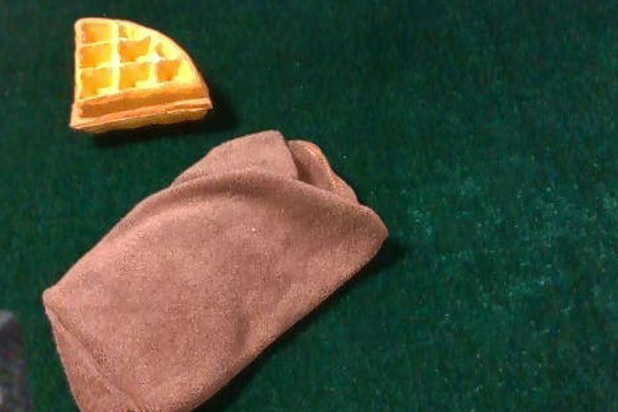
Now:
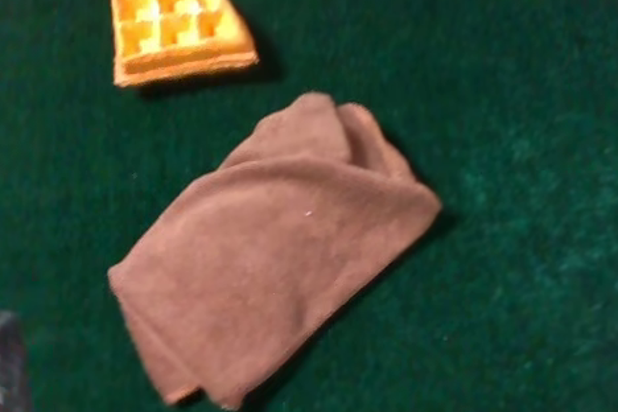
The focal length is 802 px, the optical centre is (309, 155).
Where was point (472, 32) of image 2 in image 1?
[417, 90]
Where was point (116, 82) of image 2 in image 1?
[72, 125]
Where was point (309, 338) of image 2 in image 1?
[250, 364]
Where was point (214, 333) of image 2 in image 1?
[149, 348]
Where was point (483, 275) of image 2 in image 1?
[431, 302]
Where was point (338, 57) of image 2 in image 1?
[290, 111]
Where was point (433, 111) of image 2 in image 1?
[381, 156]
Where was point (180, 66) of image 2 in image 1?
[136, 110]
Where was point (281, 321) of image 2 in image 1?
[221, 338]
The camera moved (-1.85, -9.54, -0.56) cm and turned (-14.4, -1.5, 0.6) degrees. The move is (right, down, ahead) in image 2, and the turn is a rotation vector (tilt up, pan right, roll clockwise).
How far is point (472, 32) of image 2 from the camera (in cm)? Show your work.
In image 1: (417, 90)
Lens distortion: small
Corrected for the turn = (417, 90) rotated by (14.4, 1.5, -0.6) degrees = (443, -124)
Shift in y = -124 − 32 = -156 px
Pixels from centre = -124 − 155 = -279 px
Depth = (focal length × move down − pixels from centre × move ahead) / shift = (802 × (-9.54) − (-279) × (-0.56)) / (-156) = (-7651.08 − 156.24) / (-156) = -7807.32 / (-156) = 50.0 cm
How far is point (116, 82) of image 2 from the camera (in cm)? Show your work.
In image 1: (72, 125)
Lens distortion: small
Corrected for the turn = (72, 125) rotated by (14.4, 1.5, -0.6) degrees = (84, -80)
Shift in y = -80 − 82 = -162 px
Pixels from centre = -80 − 155 = -235 px
Depth = (focal length × move down − pixels from centre × move ahead) / shift = (802 × (-9.54) − (-235) × (-0.56)) / (-162) = (-7651.08 − 131.6) / (-162) = -7782.68 / (-162) = 48.0 cm
